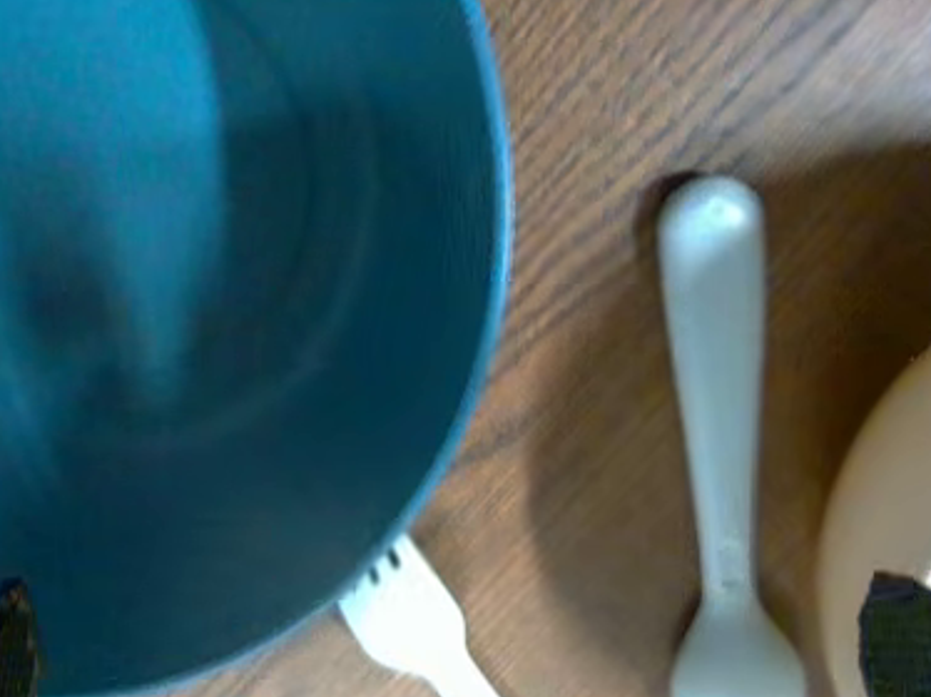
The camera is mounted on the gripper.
Operator: How would the gripper need to translate, in its own coordinates, for its tips to touch the spoon @ (738, 670) (cm)? Digits only. Positive means right and up and forward.
Robot: (+7.8, -9.2, +7.7)
Operator: How would the gripper need to translate, in its own coordinates, for its tips to touch the blue bowl @ (73, 133) (cm)? Digits only. Count right and up and forward as positive.
Robot: (-7.7, +3.7, +10.3)
Operator: Is the gripper pointing at the fork @ (399, 606) tightly enough, meaning within 4 cm?
Robot: No.
Operator: Estimate depth: the fork @ (399, 606). Answer in cm. Digits only.
Robot: 19.3
